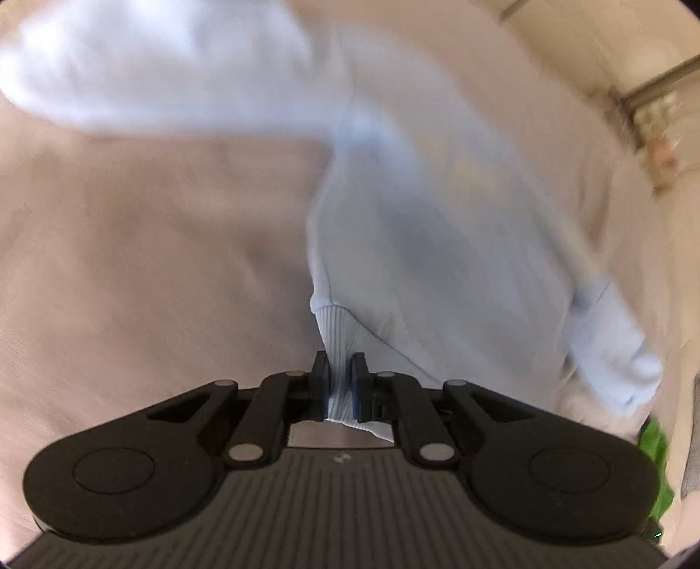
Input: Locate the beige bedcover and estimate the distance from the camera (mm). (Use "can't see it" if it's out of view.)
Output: column 153, row 262, 154 millimetres
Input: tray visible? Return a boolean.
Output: false
